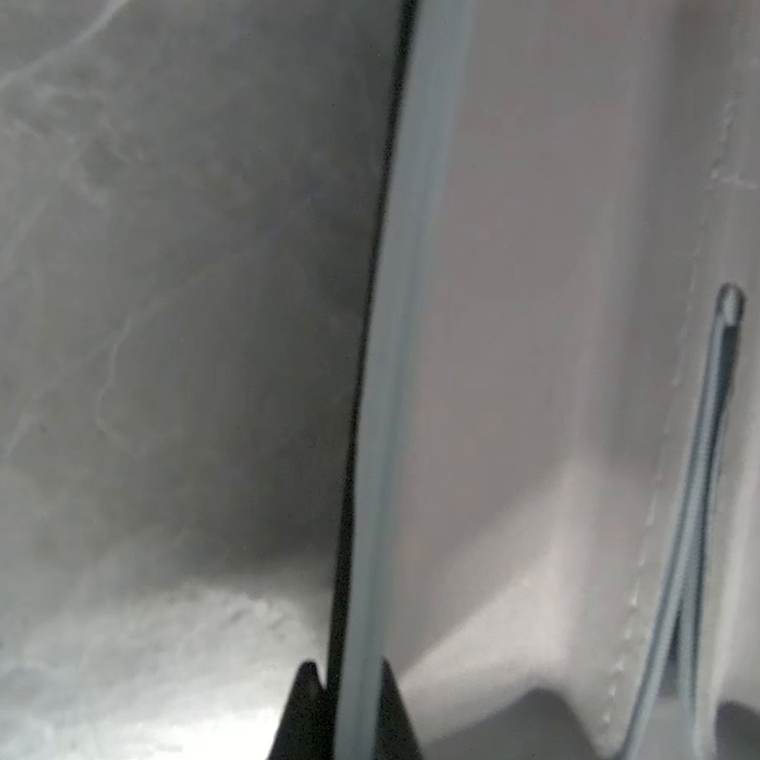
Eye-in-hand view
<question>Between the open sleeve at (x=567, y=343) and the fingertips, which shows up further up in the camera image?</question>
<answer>The open sleeve at (x=567, y=343)</answer>
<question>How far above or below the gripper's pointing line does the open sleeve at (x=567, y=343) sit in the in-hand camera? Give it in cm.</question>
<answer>5 up</answer>
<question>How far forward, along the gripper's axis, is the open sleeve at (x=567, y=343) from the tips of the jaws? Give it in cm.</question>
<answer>4</answer>
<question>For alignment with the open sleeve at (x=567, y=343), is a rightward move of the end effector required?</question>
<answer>Yes</answer>
